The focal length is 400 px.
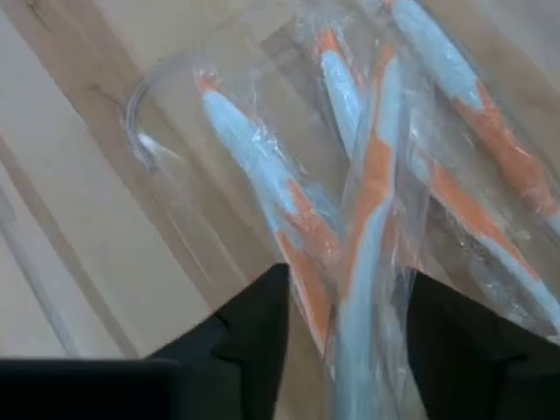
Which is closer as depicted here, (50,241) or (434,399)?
(434,399)

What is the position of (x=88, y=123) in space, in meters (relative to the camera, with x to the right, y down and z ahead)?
(-0.091, -0.041, 0.196)

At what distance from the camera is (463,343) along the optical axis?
0.066m

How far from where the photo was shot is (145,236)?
18.4 centimetres

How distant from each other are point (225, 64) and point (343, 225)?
9.3 centimetres

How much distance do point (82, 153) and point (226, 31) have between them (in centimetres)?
9.0

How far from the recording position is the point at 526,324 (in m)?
0.138

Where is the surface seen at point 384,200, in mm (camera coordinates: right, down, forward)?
(40, -3, 148)

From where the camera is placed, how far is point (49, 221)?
0.194 metres

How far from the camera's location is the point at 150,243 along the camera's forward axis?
0.183 m

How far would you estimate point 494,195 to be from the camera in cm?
15.6

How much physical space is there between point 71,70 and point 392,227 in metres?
0.172

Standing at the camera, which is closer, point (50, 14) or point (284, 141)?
point (284, 141)

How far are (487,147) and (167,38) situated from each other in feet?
0.507

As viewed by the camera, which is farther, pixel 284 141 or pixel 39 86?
pixel 39 86

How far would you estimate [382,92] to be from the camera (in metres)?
0.158

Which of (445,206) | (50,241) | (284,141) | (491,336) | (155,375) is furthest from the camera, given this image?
(50,241)

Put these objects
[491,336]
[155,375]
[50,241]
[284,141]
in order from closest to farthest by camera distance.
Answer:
[155,375]
[491,336]
[284,141]
[50,241]

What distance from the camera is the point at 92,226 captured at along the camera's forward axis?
0.190 m

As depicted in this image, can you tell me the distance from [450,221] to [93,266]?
0.158 m

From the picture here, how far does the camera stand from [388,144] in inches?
5.99

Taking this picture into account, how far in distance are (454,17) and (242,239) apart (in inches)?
5.30

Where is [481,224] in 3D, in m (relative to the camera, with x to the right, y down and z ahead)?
(0.078, 0.005, 0.147)
